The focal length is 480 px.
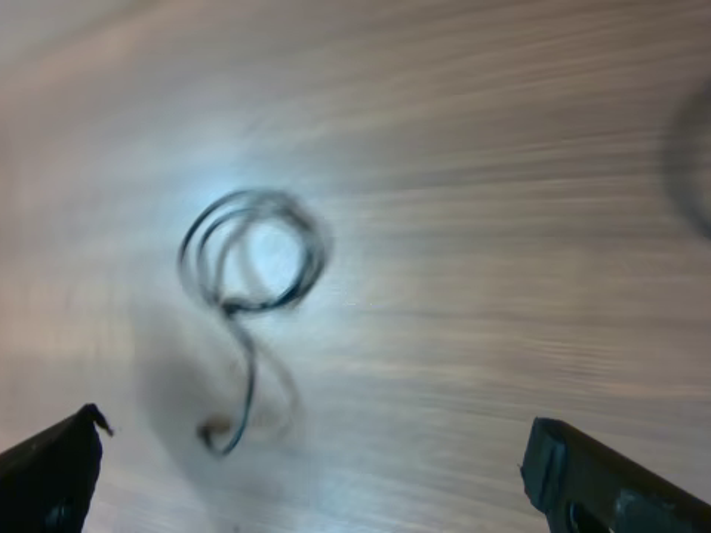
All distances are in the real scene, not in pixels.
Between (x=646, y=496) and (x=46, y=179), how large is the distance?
67.6 cm

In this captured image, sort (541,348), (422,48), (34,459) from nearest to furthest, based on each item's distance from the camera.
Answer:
(34,459) → (541,348) → (422,48)

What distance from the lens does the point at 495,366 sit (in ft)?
1.182

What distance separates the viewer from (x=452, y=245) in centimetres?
37.1

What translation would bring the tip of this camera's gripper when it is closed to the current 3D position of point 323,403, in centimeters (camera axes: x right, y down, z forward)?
(-2.1, 8.5, 32.3)

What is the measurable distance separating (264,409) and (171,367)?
121 mm

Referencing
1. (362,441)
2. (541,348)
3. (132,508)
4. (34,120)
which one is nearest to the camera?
(541,348)

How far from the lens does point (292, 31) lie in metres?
0.425

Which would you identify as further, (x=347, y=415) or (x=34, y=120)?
(x=34, y=120)

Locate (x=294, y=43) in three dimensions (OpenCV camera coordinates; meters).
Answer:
(-0.055, -0.199, 0.424)

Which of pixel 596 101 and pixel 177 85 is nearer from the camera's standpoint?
pixel 596 101

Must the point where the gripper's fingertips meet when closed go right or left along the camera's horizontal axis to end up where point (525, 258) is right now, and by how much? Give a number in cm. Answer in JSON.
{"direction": "right", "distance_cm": 12.7}

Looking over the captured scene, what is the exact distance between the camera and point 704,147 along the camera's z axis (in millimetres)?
308

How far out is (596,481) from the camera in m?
0.077

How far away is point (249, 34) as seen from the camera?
44.3 centimetres

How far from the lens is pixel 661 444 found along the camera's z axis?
12.58 inches

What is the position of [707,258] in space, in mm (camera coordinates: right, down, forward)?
(215, -5, 309)

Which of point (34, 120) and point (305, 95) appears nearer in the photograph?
point (305, 95)

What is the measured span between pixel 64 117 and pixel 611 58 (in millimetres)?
573

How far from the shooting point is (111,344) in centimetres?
52.8

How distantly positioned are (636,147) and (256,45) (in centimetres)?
32.4

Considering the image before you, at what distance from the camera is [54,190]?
0.567m

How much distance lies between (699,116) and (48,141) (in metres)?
0.655

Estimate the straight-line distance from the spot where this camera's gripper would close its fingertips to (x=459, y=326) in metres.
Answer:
0.289

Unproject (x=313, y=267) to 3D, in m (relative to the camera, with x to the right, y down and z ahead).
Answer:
(-0.038, 0.001, 0.420)

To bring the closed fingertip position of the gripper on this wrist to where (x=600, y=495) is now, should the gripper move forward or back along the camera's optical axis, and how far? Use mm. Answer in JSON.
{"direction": "back", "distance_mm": 19}
